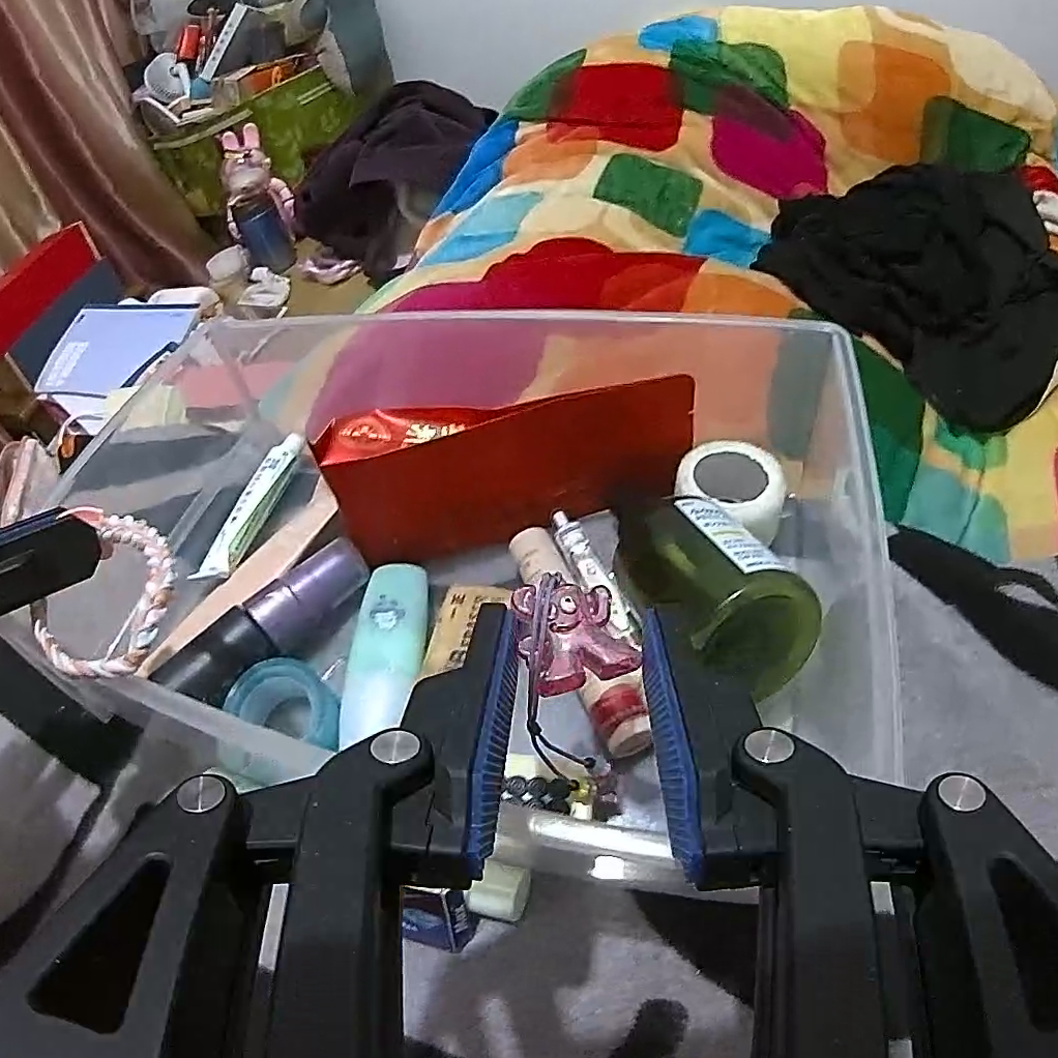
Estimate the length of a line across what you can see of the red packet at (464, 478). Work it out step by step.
True size ≈ 12.2 cm
Opposite edges: (335, 494), (685, 453)
Size in pixels = √((685 - 335)² + (494 - 453)²) = 352 px
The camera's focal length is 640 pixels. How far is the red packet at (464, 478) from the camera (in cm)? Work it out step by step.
Depth = focal length × true size / size in pixels = 640 × 12.2 / 352 = 22.2 cm
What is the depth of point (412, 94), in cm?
89.4
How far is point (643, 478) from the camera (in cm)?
22.9
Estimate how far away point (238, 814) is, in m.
0.063
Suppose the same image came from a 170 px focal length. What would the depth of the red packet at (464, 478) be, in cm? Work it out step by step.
Depth = focal length × true size / size in pixels = 170 × 12.2 / 352 = 5.9 cm
